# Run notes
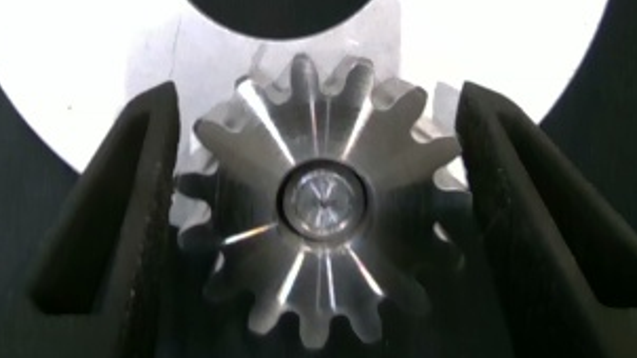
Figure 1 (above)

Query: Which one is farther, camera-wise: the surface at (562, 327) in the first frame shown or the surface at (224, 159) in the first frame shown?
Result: surface at (224, 159) in the first frame shown
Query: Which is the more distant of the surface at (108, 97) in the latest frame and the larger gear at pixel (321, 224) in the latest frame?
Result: surface at (108, 97) in the latest frame
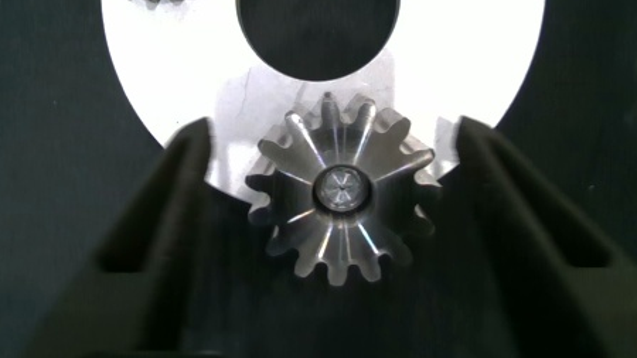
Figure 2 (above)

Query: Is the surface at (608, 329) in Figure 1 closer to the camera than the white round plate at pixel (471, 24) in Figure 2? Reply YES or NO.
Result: YES
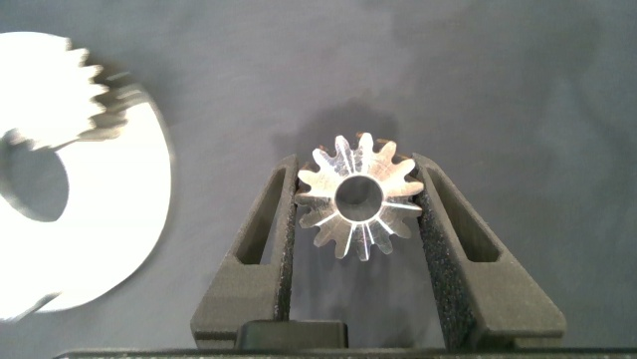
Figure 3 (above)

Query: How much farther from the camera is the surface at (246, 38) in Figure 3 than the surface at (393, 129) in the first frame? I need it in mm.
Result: 45
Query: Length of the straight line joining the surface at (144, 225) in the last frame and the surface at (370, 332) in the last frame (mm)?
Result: 129
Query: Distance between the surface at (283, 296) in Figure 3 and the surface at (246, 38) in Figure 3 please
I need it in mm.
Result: 127
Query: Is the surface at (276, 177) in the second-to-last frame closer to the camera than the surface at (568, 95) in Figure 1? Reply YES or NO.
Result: YES
